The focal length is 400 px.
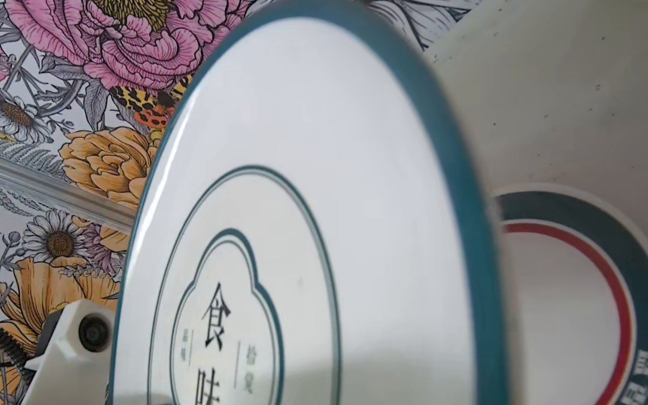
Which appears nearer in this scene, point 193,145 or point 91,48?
point 193,145

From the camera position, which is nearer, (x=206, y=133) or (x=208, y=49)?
(x=206, y=133)

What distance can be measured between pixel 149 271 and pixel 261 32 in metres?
0.118

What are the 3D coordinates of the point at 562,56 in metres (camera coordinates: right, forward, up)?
(0.165, 0.357, 0.094)

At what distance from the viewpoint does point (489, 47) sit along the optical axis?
42.0cm

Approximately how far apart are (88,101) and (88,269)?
341mm

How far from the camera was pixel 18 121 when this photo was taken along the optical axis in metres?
0.619

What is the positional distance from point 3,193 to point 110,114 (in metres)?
0.329

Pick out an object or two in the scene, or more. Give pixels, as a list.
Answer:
- red ring [577, 340]

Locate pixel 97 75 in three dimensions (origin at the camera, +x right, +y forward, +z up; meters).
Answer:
(-0.318, 0.540, 0.166)

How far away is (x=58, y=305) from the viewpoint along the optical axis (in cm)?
68.3

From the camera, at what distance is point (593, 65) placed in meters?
0.335

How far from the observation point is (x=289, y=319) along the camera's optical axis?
113 mm

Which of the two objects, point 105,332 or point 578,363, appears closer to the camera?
point 105,332

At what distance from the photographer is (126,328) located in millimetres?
185

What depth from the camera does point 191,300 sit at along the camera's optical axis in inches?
6.09

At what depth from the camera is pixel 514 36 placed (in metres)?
0.403

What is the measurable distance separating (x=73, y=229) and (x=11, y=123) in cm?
22.5
